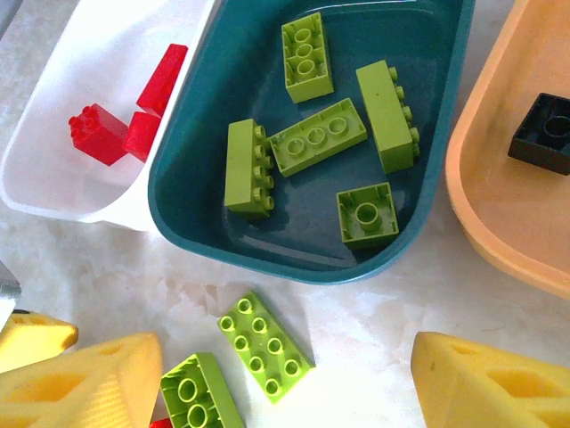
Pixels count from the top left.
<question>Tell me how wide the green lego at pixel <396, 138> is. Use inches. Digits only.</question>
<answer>0.9</answer>
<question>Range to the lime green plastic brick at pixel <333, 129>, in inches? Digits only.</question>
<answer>9.6</answer>
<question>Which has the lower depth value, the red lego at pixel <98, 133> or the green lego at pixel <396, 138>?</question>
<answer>green lego</answer>
